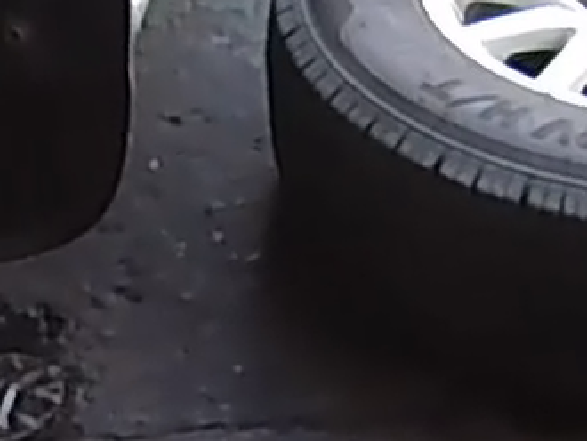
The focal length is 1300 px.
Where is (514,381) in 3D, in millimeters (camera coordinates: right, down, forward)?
(190, 139, 1115)

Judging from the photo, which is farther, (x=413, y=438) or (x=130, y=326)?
(x=130, y=326)

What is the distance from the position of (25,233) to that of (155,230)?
559 mm

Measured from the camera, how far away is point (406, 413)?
3.716ft

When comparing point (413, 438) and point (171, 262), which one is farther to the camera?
point (171, 262)

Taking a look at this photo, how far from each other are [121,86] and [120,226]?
65.7cm

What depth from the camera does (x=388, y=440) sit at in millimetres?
1118

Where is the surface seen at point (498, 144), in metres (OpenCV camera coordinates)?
(0.161, -0.059, 1.010)

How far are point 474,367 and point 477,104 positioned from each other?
9.59 inches

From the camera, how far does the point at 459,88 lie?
1.049 metres

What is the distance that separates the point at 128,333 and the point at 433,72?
38.6 centimetres

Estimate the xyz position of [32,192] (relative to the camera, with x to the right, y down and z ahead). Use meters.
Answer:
(-0.149, -0.016, 0.772)

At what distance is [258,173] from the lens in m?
1.400

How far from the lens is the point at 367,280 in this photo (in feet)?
3.844

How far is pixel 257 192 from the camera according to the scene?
1383mm

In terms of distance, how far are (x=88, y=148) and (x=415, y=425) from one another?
0.490 meters

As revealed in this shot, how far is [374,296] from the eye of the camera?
117.0cm

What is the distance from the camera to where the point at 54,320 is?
1.261 meters

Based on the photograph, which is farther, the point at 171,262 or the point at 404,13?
the point at 171,262

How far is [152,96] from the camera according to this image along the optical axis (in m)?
1.539

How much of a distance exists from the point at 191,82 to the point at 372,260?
0.484m
